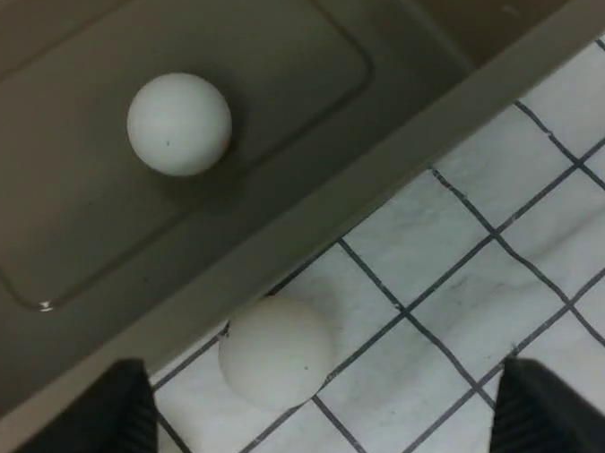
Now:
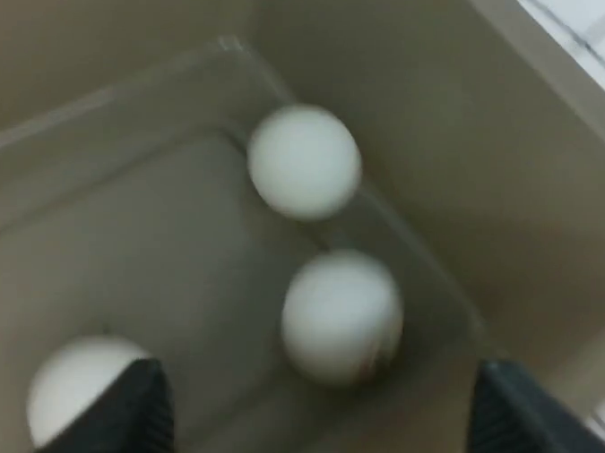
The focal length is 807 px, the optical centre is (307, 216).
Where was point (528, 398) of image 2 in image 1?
on the gripper
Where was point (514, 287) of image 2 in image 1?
[489, 27]
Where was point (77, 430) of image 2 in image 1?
on the gripper
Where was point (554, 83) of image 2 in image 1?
out of view
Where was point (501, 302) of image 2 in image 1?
[484, 43]
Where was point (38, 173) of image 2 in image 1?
out of view
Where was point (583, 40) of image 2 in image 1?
out of view
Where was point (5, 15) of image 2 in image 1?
out of view
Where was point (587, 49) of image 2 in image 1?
out of view
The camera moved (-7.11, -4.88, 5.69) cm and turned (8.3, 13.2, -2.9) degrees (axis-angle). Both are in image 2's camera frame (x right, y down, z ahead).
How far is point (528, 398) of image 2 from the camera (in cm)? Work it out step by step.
Match in image 1: it moves with the camera, so can't triangulate
Depth by eye ≈ 10.1 cm
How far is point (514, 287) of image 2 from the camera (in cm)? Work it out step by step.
Match in image 1: (489, 27)
Lens distortion: small
Corrected for the turn = (489, 27) rotated by (-8.3, -13.2, 2.9) degrees = (304, 155)
Parallax in x = 304 − 514 = -210 px
Pixels from centre = 304 − 307 = -3 px
Depth = (focal length × move right − pixels from centre × move ahead) / parallax = (807 × (-7.11) − (-3) × 5.69) / (-210) = (-5737.77 − (-17.07)) / (-210) = -5720.7 / (-210) = 27.2 cm
